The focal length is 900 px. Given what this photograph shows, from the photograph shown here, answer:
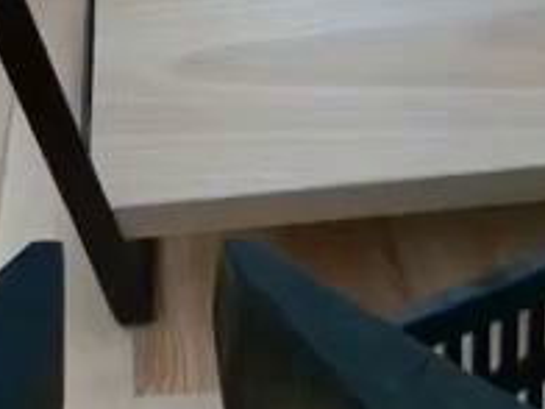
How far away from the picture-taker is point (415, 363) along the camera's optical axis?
0.078 metres

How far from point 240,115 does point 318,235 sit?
0.047 metres

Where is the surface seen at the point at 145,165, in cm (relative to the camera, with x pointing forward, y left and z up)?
(23.7, 3.4, 1.0)

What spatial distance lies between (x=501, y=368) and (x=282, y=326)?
128 mm

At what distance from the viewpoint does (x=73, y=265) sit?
26.5 cm

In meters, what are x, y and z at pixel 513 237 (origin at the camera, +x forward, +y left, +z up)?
(0.279, -0.065, -0.009)

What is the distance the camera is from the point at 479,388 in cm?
7.5

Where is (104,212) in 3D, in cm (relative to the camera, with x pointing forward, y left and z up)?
(22.0, 4.1, -0.2)

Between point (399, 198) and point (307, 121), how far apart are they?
0.105ft

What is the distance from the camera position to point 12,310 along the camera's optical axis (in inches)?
3.17

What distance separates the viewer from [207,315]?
252 mm

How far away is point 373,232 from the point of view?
0.916ft

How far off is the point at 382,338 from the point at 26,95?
133 mm

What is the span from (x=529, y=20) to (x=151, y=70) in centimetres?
10.9

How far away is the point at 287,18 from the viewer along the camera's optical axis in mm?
284

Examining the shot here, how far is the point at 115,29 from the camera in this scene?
11.29 inches

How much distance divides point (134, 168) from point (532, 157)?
0.319 feet

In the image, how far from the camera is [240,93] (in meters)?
0.259
